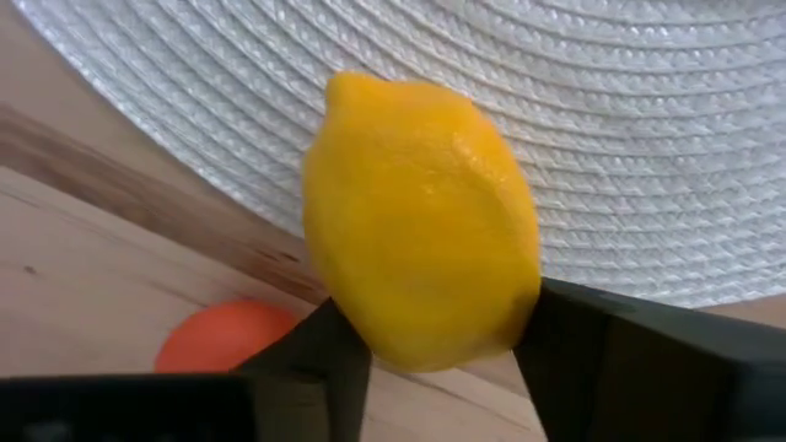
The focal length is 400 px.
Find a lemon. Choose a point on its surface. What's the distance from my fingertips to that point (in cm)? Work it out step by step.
Where the fingertips would meet: at (439, 290), depth ≈ 10.9 cm
Lemon: at (423, 221), depth ≈ 7.7 cm
Forward = object depth − fingertip depth = 7.7 − 10.9 = -3.2 cm
Right of the fingertips ≈ -0.6 cm
Down from the fingertips ≈ -1.9 cm
Distance = √(forward² + right² + down²) = √((-3.2)² + (-0.6)² + (-1.9)²) = 3.8 cm
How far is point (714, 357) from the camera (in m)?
0.04
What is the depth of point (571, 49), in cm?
10.1
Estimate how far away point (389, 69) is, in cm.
10.2
